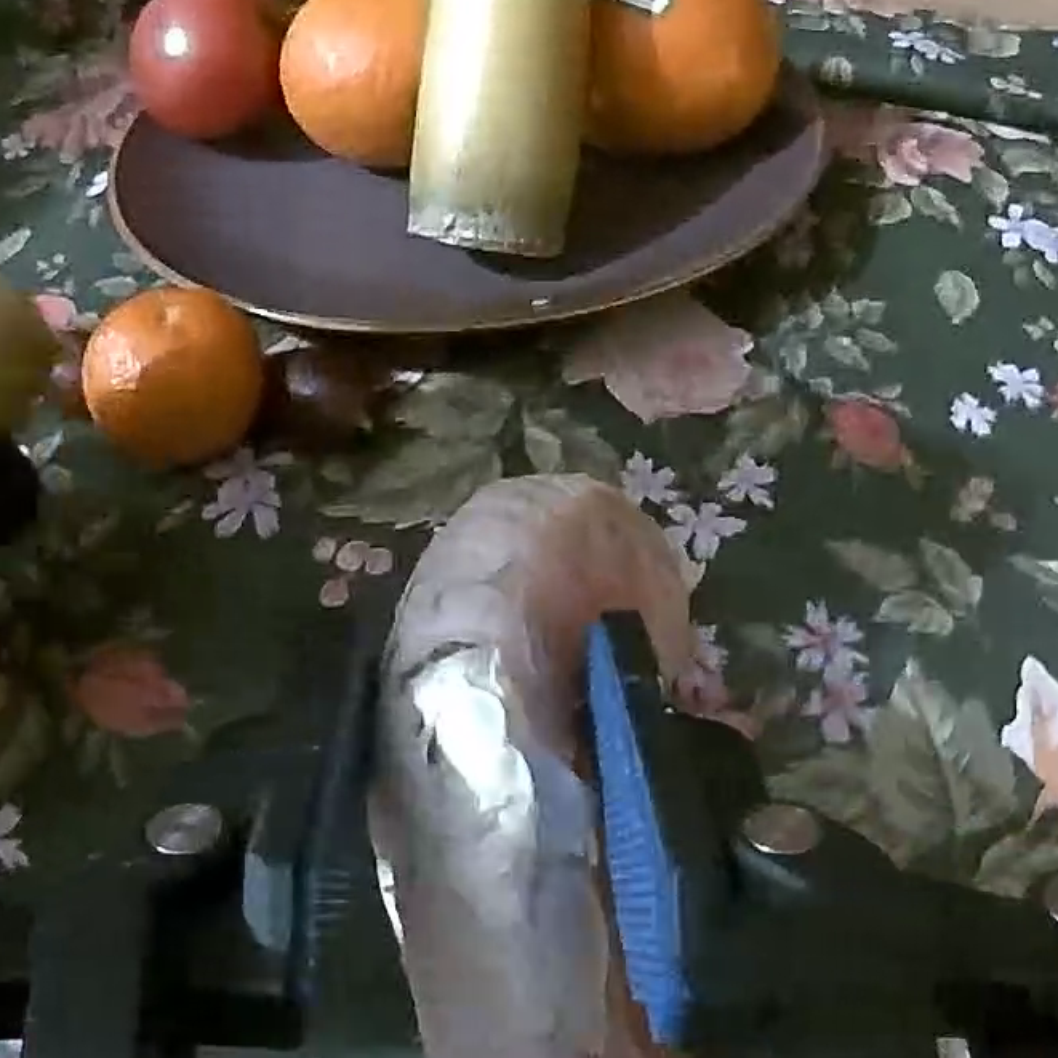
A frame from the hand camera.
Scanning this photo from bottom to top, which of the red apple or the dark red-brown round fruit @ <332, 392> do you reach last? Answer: the red apple
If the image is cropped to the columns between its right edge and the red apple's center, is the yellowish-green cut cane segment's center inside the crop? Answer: yes
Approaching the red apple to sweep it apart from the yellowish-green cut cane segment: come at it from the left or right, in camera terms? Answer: right
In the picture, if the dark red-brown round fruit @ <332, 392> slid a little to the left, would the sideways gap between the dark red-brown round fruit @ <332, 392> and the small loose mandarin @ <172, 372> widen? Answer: no
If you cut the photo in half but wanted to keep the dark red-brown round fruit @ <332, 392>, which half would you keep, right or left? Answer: left
